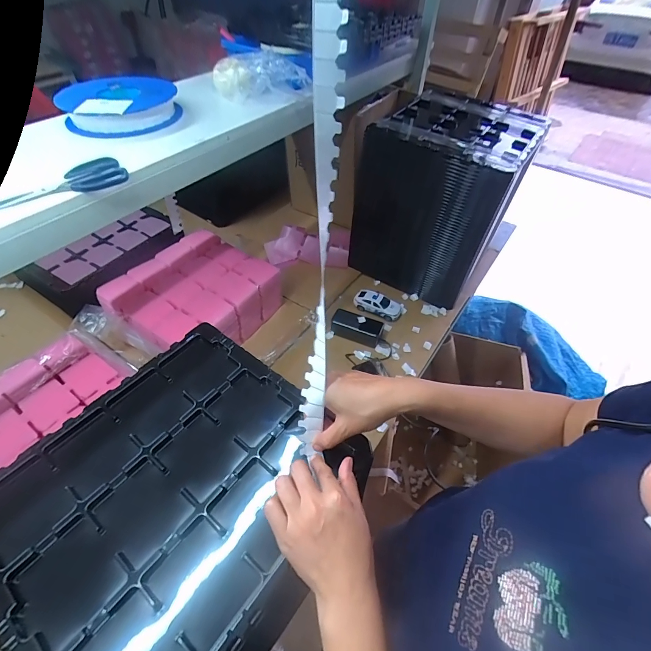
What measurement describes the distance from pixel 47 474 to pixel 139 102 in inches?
23.23

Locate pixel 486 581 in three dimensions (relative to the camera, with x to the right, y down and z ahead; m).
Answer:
(0.111, 0.177, 0.244)

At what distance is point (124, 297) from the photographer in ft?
2.55

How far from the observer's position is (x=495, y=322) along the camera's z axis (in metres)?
1.41

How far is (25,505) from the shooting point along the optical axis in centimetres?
39.4

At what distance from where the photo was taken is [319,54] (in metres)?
0.30

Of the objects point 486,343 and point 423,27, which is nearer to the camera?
point 423,27

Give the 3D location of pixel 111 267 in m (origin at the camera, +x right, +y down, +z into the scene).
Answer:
(-0.531, -0.145, 0.879)

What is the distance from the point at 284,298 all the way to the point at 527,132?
2.265 feet

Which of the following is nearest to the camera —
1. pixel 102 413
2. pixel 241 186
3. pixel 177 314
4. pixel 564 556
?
pixel 564 556

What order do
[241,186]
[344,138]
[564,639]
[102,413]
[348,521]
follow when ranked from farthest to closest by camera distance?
[241,186], [344,138], [102,413], [348,521], [564,639]

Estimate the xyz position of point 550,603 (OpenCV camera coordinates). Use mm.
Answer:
(134, 165, 210)

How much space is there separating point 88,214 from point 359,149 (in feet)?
1.97

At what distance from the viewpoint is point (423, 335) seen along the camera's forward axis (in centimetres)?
90.5

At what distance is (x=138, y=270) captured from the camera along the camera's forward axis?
838mm

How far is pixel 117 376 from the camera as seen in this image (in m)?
0.71

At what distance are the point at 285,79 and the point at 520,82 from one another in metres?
1.86

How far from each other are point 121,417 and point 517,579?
0.46 m

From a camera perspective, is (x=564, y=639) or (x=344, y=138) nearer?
(x=564, y=639)

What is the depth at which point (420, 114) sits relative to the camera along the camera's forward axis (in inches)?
33.59

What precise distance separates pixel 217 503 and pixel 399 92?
1115 mm

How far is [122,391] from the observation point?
487 mm

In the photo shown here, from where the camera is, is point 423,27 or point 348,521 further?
point 423,27
